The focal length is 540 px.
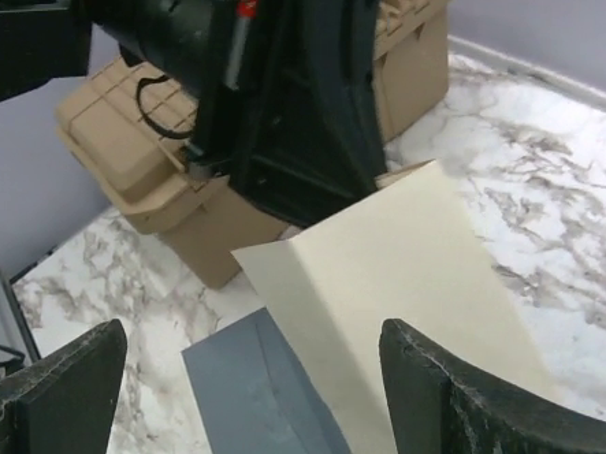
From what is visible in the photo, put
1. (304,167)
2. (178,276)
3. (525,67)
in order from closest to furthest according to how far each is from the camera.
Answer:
(304,167) < (178,276) < (525,67)

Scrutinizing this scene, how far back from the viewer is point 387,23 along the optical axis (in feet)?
1.84

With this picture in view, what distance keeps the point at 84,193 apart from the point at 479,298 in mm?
745

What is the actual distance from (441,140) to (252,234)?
0.27 m

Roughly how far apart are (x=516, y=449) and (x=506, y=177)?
0.61 m

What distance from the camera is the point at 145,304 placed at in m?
0.67

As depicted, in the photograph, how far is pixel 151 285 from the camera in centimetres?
68.9

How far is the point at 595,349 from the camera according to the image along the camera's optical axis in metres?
0.49

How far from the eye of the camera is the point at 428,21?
2.039ft

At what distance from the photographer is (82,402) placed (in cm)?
11.3

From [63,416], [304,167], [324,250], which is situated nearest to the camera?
[63,416]

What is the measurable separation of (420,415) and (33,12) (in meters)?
0.23

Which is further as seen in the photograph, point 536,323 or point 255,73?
point 536,323

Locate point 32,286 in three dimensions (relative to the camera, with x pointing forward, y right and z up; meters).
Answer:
(0.757, -0.397, -0.087)

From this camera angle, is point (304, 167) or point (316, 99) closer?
point (316, 99)

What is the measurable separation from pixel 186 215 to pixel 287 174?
0.30 metres

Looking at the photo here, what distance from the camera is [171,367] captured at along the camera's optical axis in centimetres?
60.3

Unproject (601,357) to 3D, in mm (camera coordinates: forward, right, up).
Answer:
(481, 264, -116)

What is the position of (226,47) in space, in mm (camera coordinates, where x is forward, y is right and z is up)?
(213, -30, 70)

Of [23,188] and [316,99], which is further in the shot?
[23,188]

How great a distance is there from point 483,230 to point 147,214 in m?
0.36

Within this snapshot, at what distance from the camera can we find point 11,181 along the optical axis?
75.0 cm

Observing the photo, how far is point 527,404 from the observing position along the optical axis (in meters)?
0.09
